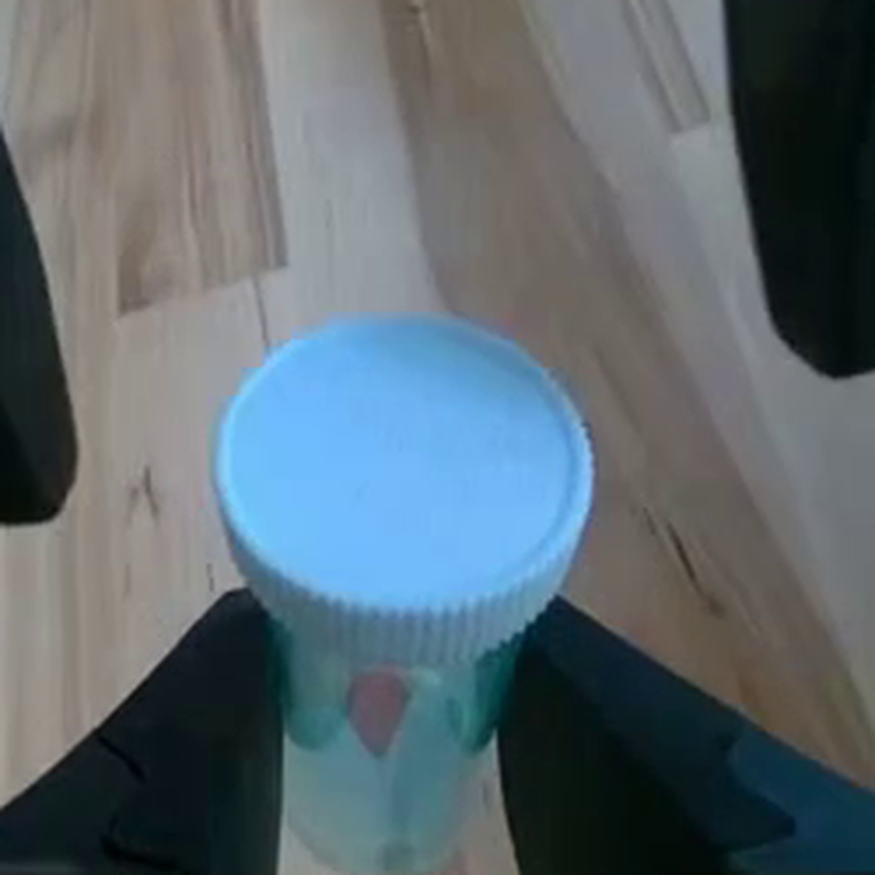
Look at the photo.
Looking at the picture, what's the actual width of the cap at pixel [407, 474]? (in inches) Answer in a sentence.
A grasp on the cap at pixel [407, 474] requires a jaw opening of about 1.0 inches.
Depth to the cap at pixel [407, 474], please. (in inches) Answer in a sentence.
The estimated depth of the cap at pixel [407, 474] from the camera is 3.1 inches.
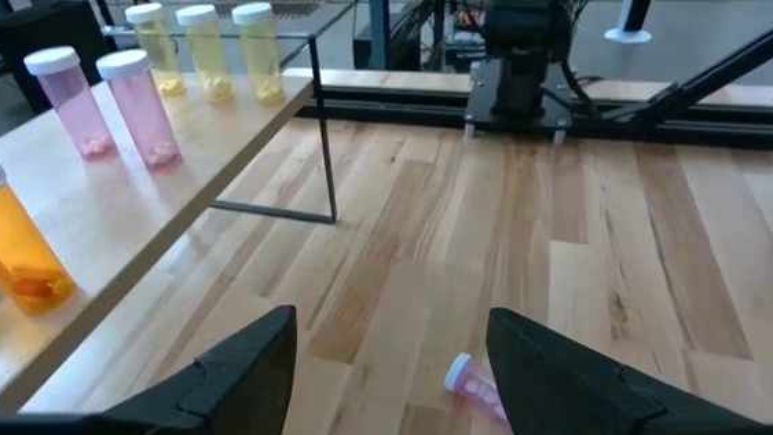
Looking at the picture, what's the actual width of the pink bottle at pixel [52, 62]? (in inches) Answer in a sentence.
A grasp on the pink bottle at pixel [52, 62] requires a jaw opening of about 0.9 inches.
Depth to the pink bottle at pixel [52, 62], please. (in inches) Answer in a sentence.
The estimated depth of the pink bottle at pixel [52, 62] from the camera is 9.8 inches.
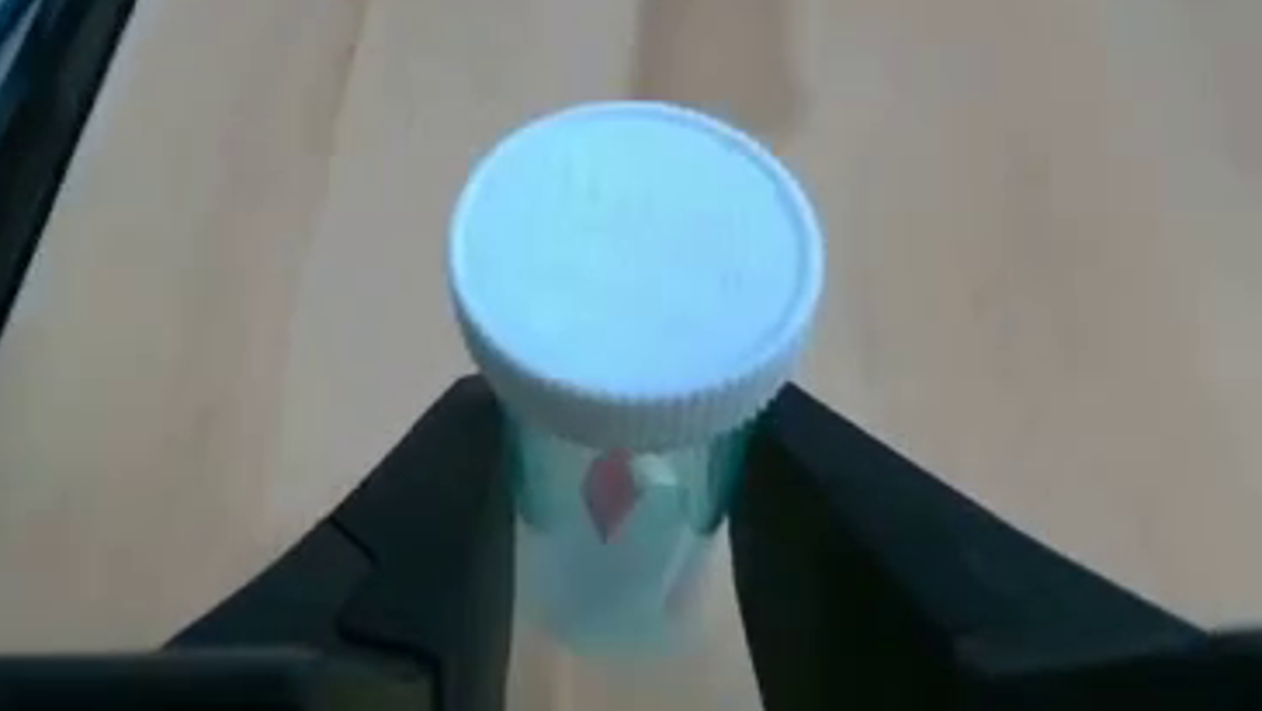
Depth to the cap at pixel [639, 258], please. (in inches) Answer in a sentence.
The estimated depth of the cap at pixel [639, 258] from the camera is 3.1 inches.
